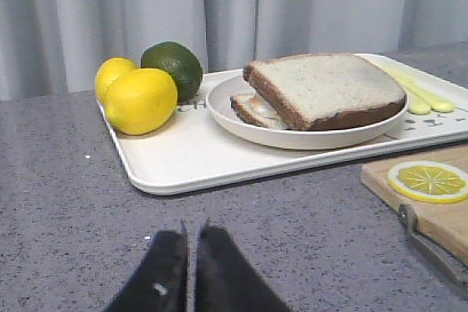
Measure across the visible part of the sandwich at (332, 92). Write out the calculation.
True size ≈ 14.6 cm
Edges: (253, 92), (404, 92)
Size in pixels = 404 − 253 = 151 px
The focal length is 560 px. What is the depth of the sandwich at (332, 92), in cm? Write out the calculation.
Depth = focal length × true size ÷ size in pixels = 560 × 14.6 ÷ 151 = 54.1 cm
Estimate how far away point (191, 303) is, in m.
0.292
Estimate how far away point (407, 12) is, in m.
0.819
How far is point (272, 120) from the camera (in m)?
0.535
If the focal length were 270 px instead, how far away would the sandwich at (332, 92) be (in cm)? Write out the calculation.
Depth = focal length × true size ÷ size in pixels = 270 × 14.6 ÷ 151 = 26.1 cm
